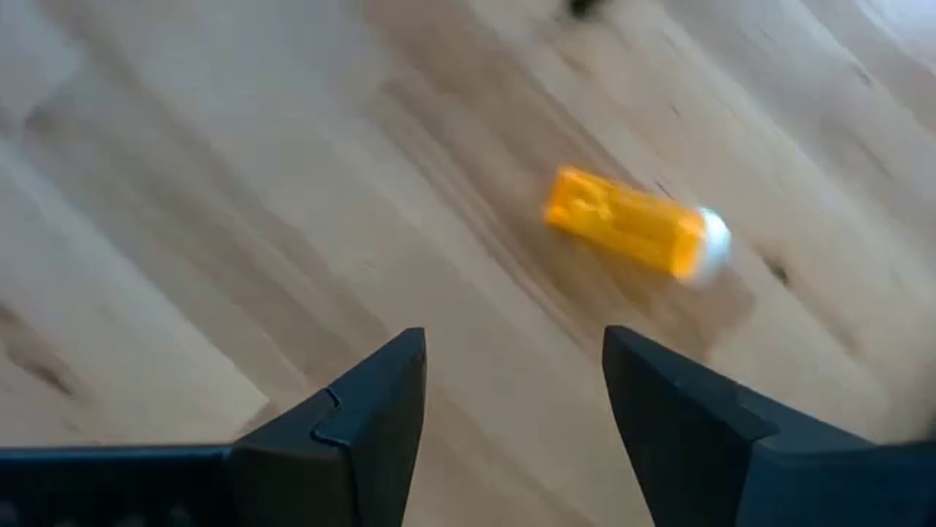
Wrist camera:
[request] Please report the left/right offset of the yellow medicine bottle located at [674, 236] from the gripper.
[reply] right: 6.3 cm
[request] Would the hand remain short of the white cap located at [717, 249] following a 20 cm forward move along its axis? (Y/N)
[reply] N
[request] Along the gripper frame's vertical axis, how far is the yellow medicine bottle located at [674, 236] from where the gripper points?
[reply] up: 0.3 cm
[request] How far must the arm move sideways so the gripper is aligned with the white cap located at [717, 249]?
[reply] right: 8.6 cm
